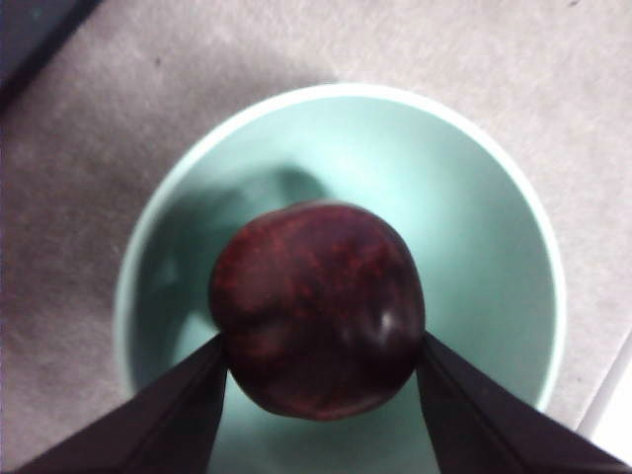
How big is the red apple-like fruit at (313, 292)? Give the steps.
Real span: about 5.5 cm
Edge pixels: (288, 207), (350, 414)
Span in pixels = sqrt((350 - 288)^2 + (414 - 207)^2) = 216 px
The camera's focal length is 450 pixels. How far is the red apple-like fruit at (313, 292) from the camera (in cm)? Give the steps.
Distance from the camera = focal length * real span / span in pixels = 450 * 5.5 / 216 = 11.5 cm
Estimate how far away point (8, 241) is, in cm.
15.3
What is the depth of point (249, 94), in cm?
17.1
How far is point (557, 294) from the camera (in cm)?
13.1
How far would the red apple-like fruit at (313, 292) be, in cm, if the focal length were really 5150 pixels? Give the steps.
Distance from the camera = focal length * real span / span in pixels = 5150 * 5.5 / 216 = 131.1 cm
